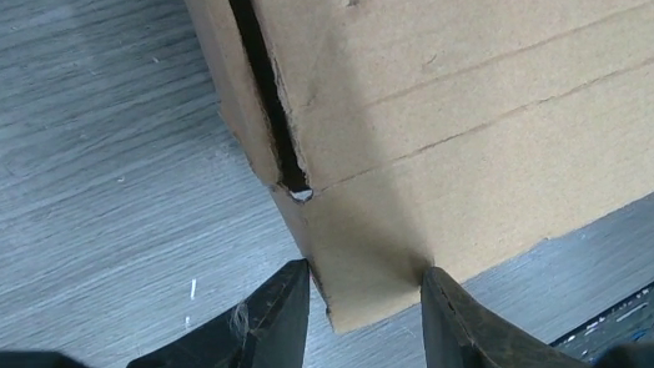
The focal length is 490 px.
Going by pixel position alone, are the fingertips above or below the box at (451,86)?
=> In the shot, the fingertips are below the box at (451,86).
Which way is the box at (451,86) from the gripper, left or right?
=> Aligning the TCP with the box requires a shift to the right.
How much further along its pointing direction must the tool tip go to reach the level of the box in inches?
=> Ignoring sideways offset, the box is ahead of the fingertips along the approach axis by 0.6 inches.
